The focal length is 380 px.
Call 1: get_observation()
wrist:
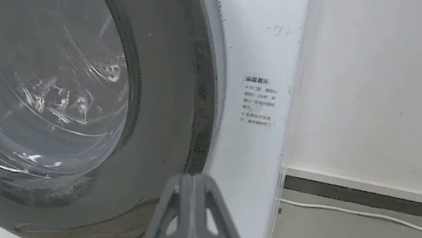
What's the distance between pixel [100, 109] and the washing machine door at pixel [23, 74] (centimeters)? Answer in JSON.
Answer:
{"answer_cm": 12.2}
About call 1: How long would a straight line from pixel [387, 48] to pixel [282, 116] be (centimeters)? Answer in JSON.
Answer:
{"answer_cm": 55.6}
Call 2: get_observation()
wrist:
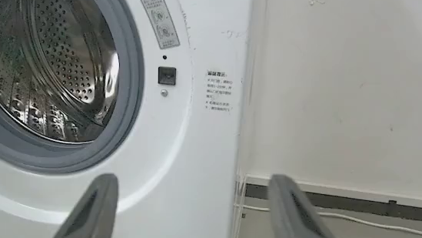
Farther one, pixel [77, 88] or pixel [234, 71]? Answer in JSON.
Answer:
{"answer": "pixel [77, 88]"}
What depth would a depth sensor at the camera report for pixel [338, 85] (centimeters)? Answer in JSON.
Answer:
{"answer_cm": 94.9}
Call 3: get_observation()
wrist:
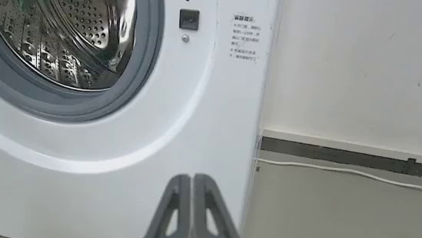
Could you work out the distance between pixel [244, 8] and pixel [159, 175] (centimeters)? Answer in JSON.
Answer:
{"answer_cm": 25.3}
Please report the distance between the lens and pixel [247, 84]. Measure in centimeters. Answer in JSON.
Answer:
{"answer_cm": 44.2}
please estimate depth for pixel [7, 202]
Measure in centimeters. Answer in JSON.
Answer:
{"answer_cm": 64.4}
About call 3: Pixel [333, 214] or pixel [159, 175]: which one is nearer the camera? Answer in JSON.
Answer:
{"answer": "pixel [159, 175]"}
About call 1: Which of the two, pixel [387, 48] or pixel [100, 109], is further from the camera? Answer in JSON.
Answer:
{"answer": "pixel [387, 48]"}
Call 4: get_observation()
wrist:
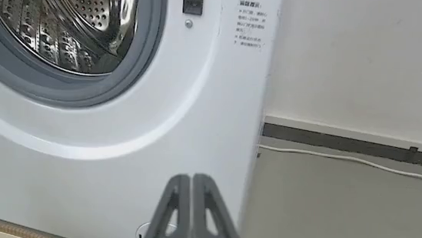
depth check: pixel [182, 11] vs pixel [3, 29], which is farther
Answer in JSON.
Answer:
{"answer": "pixel [3, 29]"}
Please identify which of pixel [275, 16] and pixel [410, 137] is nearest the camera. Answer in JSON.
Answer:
{"answer": "pixel [275, 16]"}
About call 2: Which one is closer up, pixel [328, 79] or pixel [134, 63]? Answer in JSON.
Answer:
{"answer": "pixel [134, 63]"}
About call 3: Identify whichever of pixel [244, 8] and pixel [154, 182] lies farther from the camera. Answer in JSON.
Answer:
{"answer": "pixel [154, 182]"}
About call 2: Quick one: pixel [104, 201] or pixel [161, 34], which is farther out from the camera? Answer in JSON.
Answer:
{"answer": "pixel [161, 34]"}
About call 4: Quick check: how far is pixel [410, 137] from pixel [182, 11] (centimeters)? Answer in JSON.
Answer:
{"answer_cm": 79.3}
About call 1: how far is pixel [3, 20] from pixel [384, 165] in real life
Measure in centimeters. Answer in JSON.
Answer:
{"answer_cm": 82.9}
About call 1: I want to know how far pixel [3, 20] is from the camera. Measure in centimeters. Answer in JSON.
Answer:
{"answer_cm": 45.6}
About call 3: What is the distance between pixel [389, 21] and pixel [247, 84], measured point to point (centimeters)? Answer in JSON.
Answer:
{"answer_cm": 58.6}
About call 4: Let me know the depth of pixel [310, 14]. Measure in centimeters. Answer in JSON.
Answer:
{"answer_cm": 91.0}
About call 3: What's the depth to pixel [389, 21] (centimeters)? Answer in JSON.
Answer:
{"answer_cm": 88.1}
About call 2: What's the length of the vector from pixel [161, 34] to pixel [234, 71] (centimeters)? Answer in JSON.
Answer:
{"answer_cm": 9.8}
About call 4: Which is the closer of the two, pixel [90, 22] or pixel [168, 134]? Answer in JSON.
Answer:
{"answer": "pixel [168, 134]"}
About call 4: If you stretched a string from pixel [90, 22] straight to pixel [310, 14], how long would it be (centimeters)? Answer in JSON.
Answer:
{"answer_cm": 50.1}
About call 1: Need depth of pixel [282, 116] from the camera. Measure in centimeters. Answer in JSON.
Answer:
{"answer_cm": 35.2}
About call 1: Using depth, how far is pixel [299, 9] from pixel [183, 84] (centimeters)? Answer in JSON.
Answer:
{"answer_cm": 10.9}
